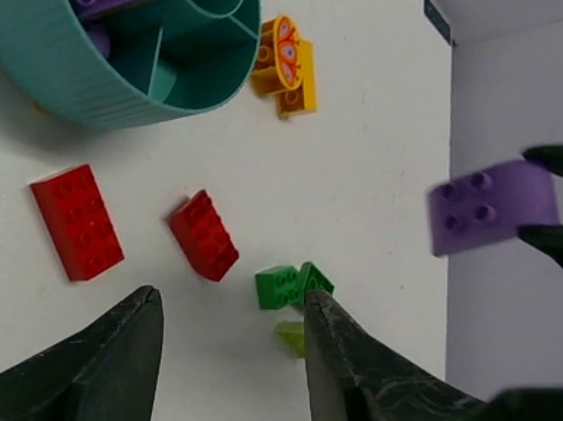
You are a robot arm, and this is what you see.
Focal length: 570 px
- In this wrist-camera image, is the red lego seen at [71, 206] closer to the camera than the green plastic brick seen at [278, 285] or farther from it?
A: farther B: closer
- B: closer
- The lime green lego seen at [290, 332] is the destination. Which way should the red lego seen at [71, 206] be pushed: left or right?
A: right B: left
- A: right
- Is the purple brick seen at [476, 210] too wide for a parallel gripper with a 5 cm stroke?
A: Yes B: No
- B: No
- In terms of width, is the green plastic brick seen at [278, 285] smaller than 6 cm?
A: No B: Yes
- B: Yes
